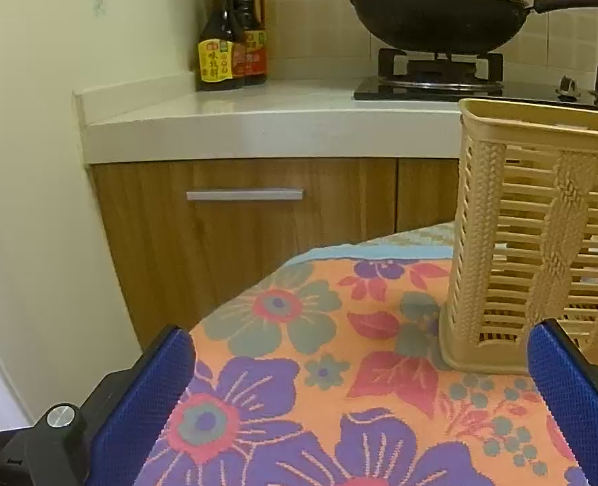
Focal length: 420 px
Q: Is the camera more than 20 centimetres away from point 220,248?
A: Yes.
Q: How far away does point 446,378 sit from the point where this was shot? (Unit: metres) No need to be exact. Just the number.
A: 0.22
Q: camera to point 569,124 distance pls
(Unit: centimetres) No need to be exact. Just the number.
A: 21
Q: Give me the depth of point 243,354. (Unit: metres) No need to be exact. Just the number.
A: 0.25
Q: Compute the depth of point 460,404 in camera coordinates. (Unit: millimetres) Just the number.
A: 203
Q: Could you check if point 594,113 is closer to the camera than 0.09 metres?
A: No.
